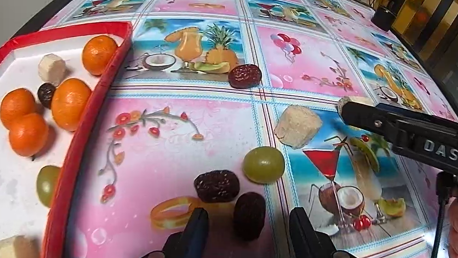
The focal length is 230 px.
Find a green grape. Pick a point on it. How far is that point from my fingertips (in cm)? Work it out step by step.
Where the fingertips would meet: pixel (248, 214), depth: about 13.1 cm
Green grape: pixel (262, 163), depth: about 13.7 cm
Ahead = object depth - fingertip depth = 13.7 - 13.1 = 0.6 cm
Right of the fingertips: about 0.9 cm
Down from the fingertips: about -3.0 cm
Straight-line distance = sqrt(ahead^2 + right^2 + down^2) = sqrt(0.6^2 + 0.9^2 + (-3.0)^2) = 3.2 cm
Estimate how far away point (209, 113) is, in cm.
17.2
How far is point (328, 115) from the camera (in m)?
0.203
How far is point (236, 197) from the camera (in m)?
0.139
